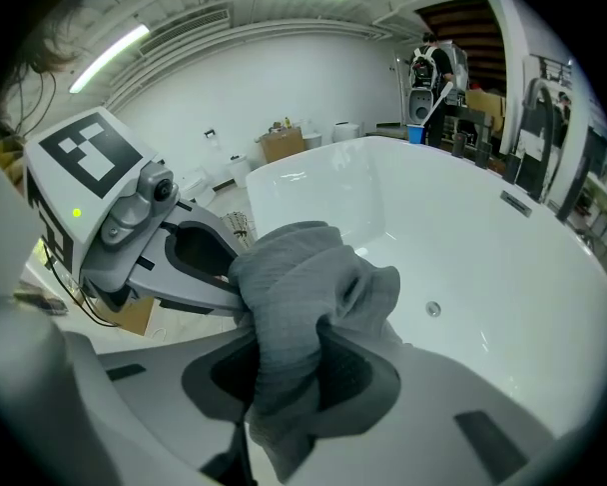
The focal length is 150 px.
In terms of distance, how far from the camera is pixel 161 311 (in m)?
0.824

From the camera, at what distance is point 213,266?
147 mm

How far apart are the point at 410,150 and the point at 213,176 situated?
3.081 metres

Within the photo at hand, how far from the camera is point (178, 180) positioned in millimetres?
2252

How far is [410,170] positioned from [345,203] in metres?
0.335

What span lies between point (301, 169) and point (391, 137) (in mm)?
3165

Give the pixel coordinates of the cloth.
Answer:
(299,283)

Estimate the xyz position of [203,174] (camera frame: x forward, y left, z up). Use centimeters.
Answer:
(216.5, 169.1, 119.5)

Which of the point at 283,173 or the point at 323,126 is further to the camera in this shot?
the point at 323,126

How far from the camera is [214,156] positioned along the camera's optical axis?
2.310 meters

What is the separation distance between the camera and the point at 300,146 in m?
2.106

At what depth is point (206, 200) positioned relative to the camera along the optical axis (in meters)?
2.203

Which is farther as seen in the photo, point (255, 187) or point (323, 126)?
point (323, 126)

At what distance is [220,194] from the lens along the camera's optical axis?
7.969ft

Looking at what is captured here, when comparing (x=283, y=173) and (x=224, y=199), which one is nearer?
(x=283, y=173)

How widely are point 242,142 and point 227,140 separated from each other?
272mm

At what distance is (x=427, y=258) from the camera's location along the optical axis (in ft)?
1.928

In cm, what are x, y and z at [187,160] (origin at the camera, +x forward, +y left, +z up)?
(214.0, 208.8, 154.3)
